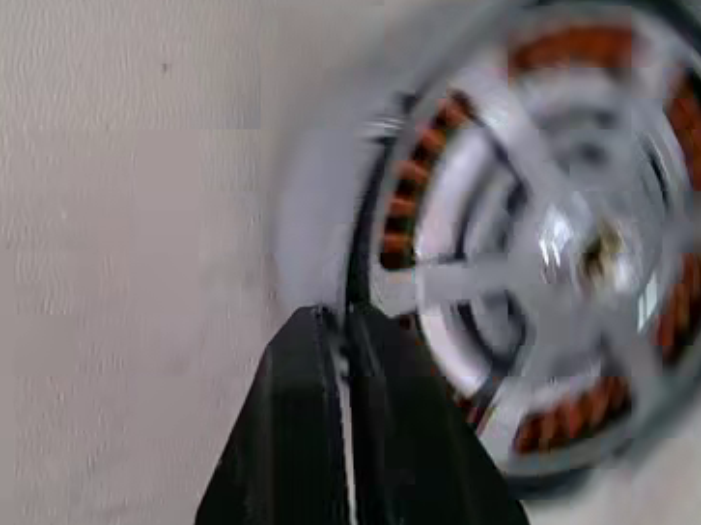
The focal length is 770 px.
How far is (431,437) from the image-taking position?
0.075m

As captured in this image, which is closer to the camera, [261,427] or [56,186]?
[261,427]

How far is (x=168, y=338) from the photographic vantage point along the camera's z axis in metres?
0.122

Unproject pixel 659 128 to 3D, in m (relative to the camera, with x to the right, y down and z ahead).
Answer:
(0.046, -0.021, 0.122)

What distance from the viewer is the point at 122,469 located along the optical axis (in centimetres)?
12.0

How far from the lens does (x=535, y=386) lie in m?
0.121

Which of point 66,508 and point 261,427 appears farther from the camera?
point 66,508

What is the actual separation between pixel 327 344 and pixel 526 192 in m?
0.042

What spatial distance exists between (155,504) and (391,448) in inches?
2.58

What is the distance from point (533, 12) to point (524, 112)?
0.048ft

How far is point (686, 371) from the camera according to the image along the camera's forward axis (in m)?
0.134

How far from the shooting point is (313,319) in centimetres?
9.5

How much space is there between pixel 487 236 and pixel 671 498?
0.323ft

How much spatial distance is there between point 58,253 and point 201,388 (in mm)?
32

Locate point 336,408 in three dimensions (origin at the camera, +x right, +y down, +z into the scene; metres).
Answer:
(-0.002, 0.015, 0.079)

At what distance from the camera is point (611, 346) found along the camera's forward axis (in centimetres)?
12.5

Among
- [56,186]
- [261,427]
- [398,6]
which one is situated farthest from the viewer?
[398,6]

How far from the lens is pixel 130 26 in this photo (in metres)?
0.114

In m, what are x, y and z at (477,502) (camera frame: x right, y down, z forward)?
(0.011, 0.021, 0.070)

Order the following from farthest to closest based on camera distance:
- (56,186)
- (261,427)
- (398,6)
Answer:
1. (398,6)
2. (56,186)
3. (261,427)

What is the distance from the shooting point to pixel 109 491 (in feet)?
0.389

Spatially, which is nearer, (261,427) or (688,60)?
(261,427)

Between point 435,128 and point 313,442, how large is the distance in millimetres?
54
